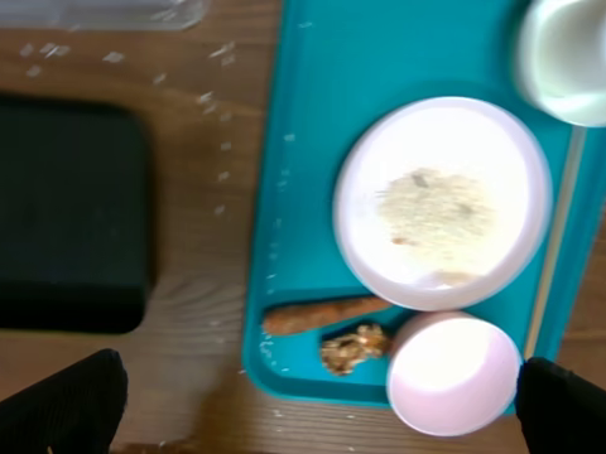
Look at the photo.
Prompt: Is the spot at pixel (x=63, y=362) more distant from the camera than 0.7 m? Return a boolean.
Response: false

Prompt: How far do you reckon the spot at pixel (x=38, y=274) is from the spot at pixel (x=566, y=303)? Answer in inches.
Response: 19.1 in

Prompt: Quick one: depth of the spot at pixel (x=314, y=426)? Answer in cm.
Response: 42.2 cm

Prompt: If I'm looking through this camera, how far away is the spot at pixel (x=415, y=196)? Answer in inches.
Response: 13.8 in

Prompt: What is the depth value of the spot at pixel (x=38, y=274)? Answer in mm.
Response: 370 mm

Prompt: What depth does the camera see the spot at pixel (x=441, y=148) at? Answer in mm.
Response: 340 mm

